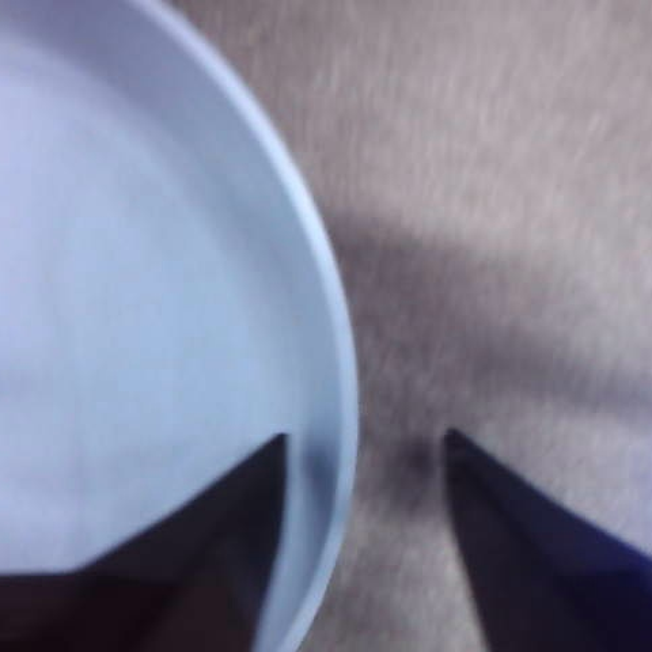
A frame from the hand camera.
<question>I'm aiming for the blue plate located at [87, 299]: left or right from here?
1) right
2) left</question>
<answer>2</answer>
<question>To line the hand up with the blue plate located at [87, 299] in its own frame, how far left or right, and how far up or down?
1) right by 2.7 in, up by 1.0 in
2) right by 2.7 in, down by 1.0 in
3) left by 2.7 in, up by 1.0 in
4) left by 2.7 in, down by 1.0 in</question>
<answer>3</answer>
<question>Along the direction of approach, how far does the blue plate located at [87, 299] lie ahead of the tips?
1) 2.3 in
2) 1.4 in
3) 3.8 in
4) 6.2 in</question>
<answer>2</answer>
